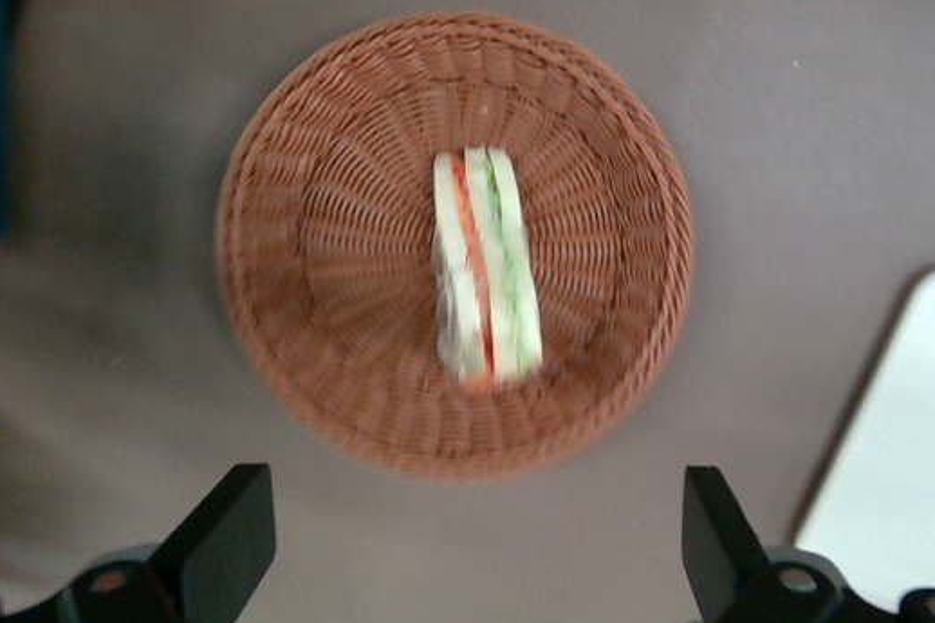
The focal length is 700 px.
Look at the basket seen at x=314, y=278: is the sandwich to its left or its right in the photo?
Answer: Right
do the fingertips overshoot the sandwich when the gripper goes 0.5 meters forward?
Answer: Yes
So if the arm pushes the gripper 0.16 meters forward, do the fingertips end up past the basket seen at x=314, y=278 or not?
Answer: No
